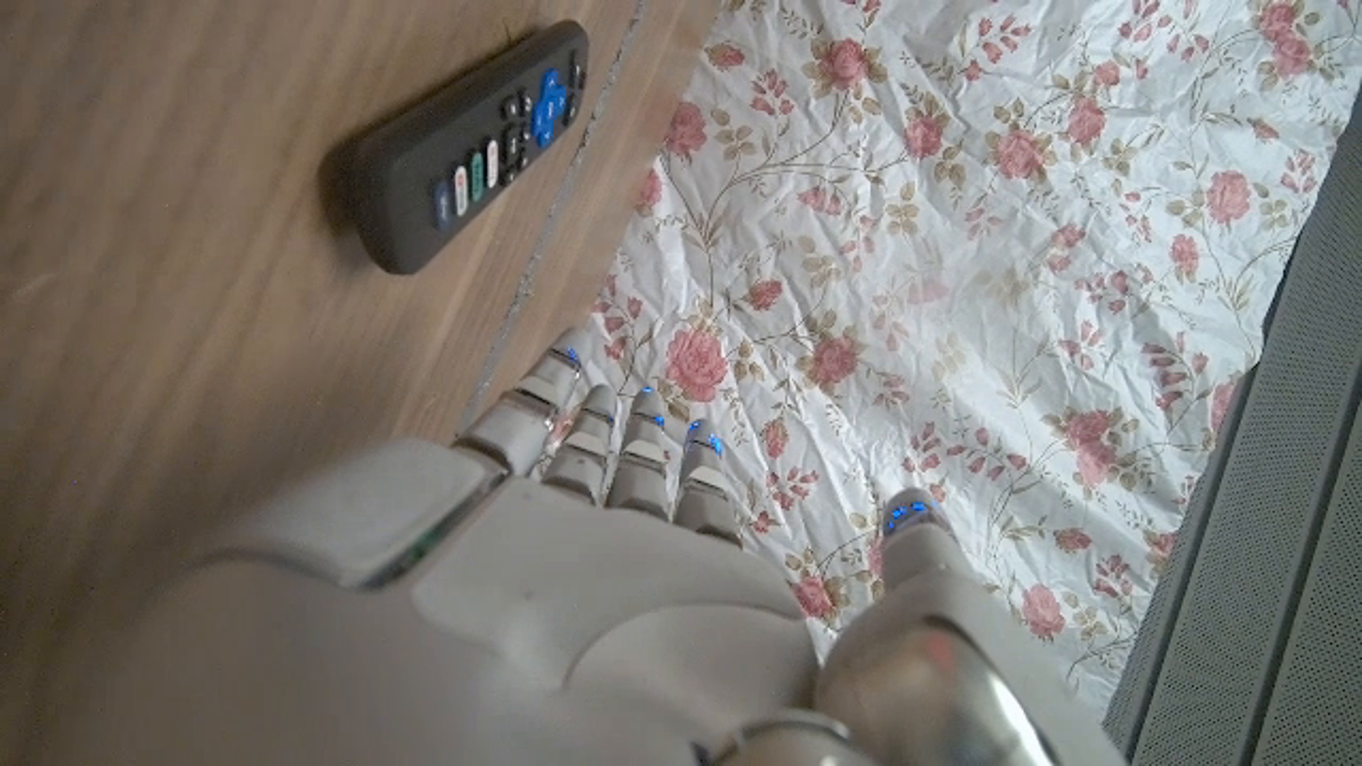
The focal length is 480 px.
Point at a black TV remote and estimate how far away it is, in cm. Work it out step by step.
Pixel: (437, 160)
Opposite edges: (433, 95), (513, 181)
Size in pixels = √((513 − 433)² + (181 − 95)²) = 117 px
Physical size ≈ 3.8 cm
Distance from the camera = focal length × physical size / size in pixels = 480 × 3.8 / 117 = 15.6 cm
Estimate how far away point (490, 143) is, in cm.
16.0
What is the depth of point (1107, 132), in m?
0.593
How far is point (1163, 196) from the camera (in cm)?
61.0
